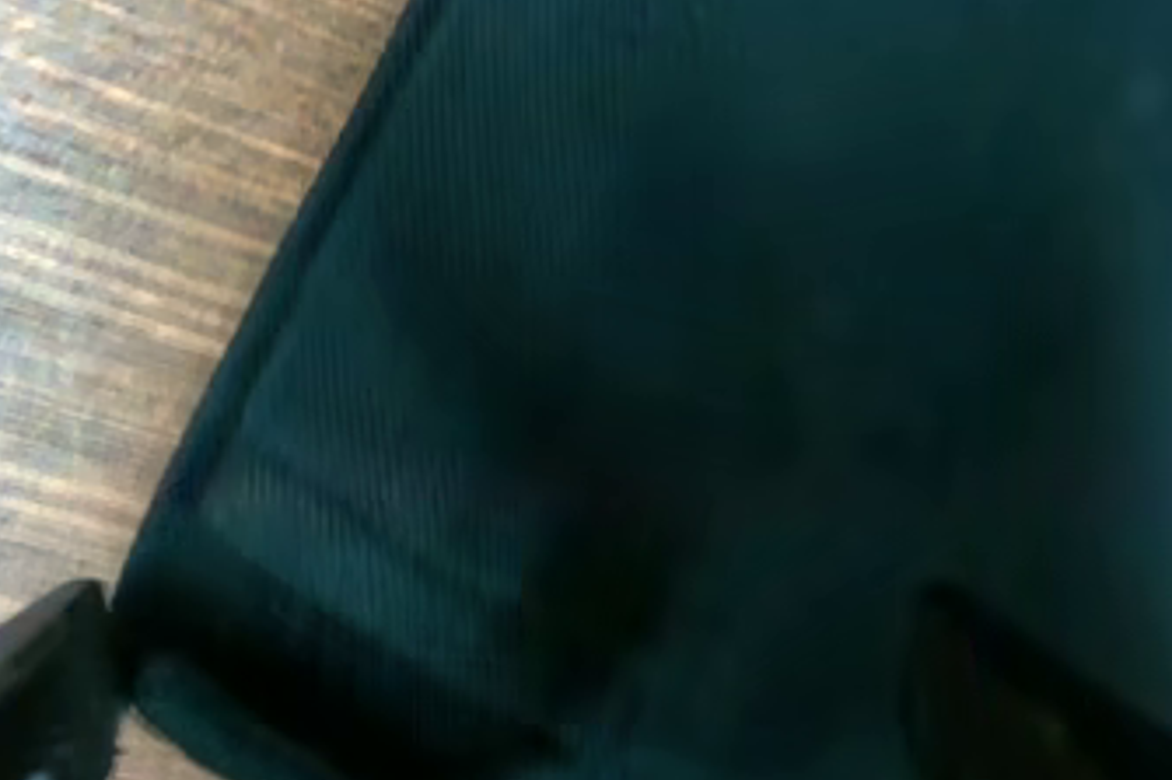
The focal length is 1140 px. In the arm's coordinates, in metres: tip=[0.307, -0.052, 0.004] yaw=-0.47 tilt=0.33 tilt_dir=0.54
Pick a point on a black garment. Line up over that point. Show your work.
Black garment: pixel (967, 211)
Spot straight below the gripper: (487, 560)
Offset right in the picture ≈ 0.047 m
Offset up in the picture ≈ 0.033 m
Picture right, in the arm's axes = (cos(yaw), sin(yaw)) = (cos(-0.47), sin(-0.47)) = (0.892, -0.453)
Picture up, in the arm's axes = (-sin(yaw), cos(yaw)) = (0.453, 0.892)
Move = offset right × picture right + offset up × picture up = 0.047 × (0.892, -0.453) + 0.033 × (0.453, 0.892) = (0.057, 0.008) m
Goal = tip + move = (0.307, -0.052) + (0.057, 0.008) = (0.364, -0.044) m
Distance to move = √(0.057² + 0.008²) = 0.058 m
Lined up before moving (within 0.02 m)? 0.058 ≥ 0.02, so no
